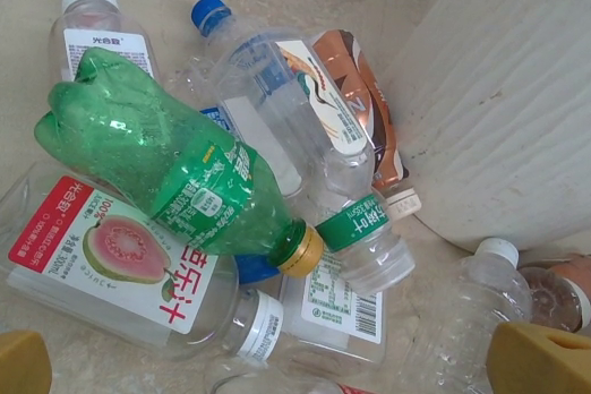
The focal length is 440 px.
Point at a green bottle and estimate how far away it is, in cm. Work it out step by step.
Position in the image: (174, 165)
Endpoints: (56, 86), (291, 238)
Apparent size = √((291 − 56)² + (238 − 86)²) = 280 px
Actual size ≈ 14.0 cm
Distance = focal length × actual size ÷ apparent size = 440 × 14.0 ÷ 280 = 22.0 cm
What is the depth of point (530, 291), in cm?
33.3
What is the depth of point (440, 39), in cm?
32.7
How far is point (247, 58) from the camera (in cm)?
26.8
